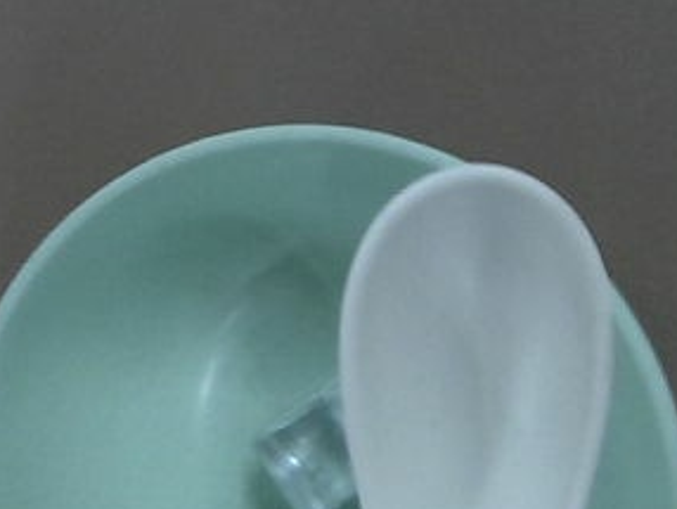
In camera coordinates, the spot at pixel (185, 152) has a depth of 0.199m.
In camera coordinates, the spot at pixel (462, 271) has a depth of 0.180m.
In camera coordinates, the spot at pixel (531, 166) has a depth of 0.243m.
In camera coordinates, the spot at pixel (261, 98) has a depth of 0.255m.
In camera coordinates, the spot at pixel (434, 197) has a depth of 0.183m.
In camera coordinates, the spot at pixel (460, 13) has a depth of 0.245m.
